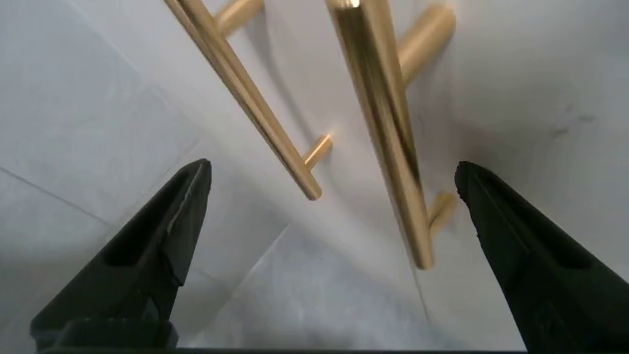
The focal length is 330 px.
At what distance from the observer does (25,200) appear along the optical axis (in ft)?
1.424

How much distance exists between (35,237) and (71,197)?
74 millimetres

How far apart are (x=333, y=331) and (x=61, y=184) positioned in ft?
1.799

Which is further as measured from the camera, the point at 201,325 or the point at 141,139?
the point at 201,325

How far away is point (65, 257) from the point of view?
1.646 feet

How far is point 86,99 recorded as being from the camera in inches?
16.53

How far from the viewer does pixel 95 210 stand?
19.79 inches

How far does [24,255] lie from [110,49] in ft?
1.056

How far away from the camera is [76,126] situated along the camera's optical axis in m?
0.429

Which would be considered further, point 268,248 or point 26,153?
point 268,248

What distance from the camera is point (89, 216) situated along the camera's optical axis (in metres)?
0.502

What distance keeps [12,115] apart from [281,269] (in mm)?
581

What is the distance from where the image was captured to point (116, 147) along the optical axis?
1.568 ft

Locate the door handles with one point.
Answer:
(383, 128)

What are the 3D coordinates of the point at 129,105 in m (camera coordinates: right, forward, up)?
(-0.260, 0.456, 0.100)

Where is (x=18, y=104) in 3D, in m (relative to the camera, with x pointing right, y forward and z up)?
(-0.347, 0.379, 0.085)

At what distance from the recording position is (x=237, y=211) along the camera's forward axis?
70.8cm

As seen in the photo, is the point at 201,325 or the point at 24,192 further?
the point at 201,325
